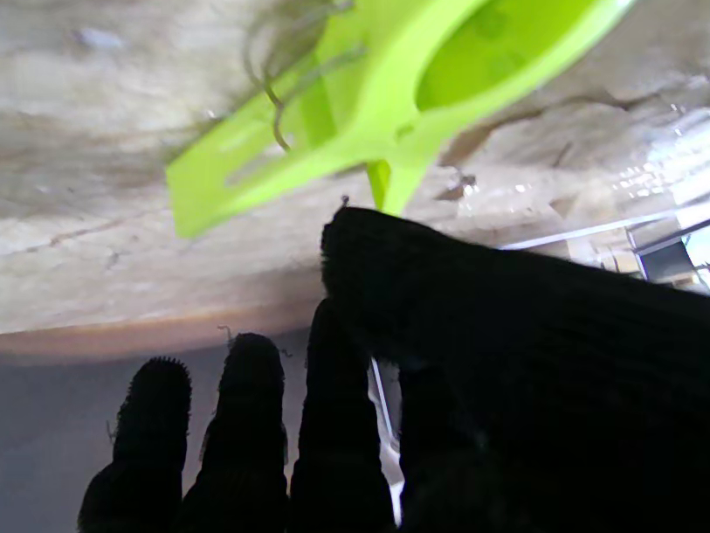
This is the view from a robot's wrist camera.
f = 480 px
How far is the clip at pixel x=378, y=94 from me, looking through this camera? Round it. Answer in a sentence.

The clip at pixel x=378, y=94 has a depth from the camera of 12 centimetres.

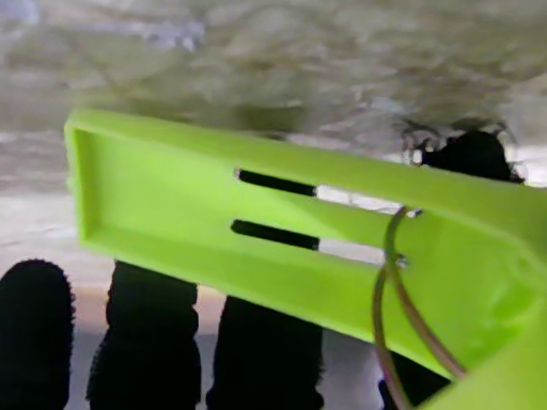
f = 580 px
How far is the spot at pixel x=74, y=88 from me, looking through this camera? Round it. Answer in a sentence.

The spot at pixel x=74, y=88 has a depth from the camera of 10 centimetres.

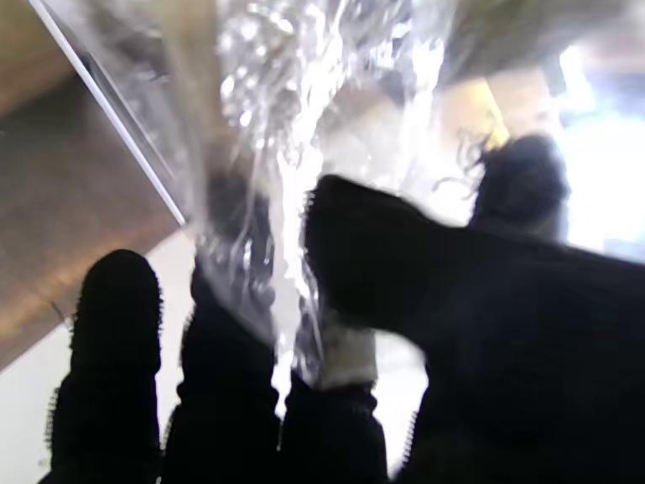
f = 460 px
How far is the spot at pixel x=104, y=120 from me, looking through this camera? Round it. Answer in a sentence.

The spot at pixel x=104, y=120 has a depth from the camera of 50 centimetres.

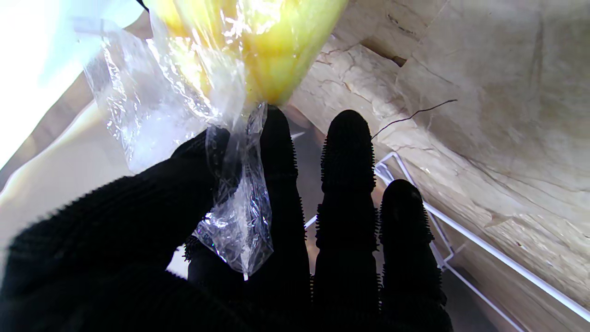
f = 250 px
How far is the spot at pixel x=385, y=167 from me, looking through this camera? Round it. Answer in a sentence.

The spot at pixel x=385, y=167 has a depth from the camera of 28 centimetres.

